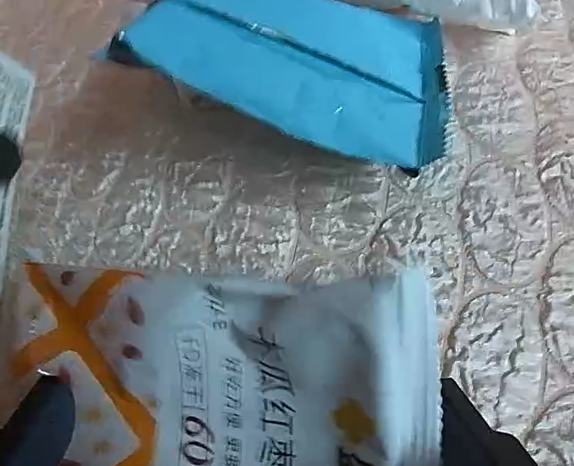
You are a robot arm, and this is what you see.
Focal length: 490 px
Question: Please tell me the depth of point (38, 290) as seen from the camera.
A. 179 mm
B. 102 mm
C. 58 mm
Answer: B. 102 mm

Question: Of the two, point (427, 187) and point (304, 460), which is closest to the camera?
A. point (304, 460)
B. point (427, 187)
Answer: A. point (304, 460)

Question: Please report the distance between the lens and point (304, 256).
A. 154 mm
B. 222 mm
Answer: A. 154 mm

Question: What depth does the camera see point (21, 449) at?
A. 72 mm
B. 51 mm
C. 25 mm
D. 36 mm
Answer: A. 72 mm

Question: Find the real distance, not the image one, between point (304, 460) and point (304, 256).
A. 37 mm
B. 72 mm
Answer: B. 72 mm

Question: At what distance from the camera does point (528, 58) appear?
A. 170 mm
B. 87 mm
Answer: A. 170 mm

